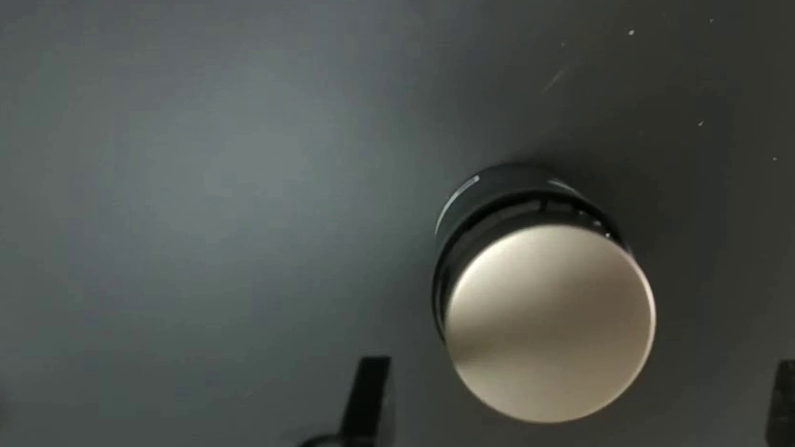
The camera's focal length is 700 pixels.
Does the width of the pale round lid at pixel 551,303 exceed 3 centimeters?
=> yes
